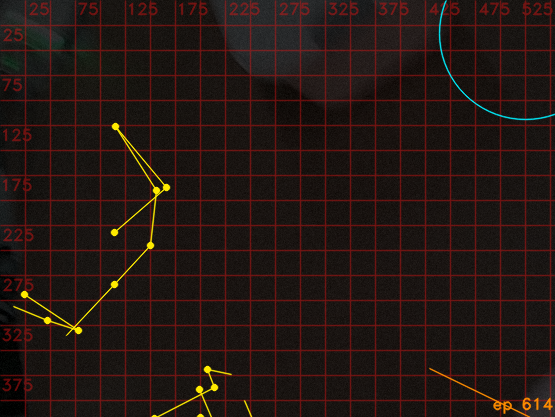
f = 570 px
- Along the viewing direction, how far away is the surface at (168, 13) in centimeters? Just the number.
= 94.7
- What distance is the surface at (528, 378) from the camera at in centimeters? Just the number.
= 50.5
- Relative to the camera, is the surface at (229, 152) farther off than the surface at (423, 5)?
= Yes
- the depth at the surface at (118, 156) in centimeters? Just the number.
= 91.6
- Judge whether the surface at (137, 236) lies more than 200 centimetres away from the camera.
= No
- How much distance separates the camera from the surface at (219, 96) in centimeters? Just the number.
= 83.1
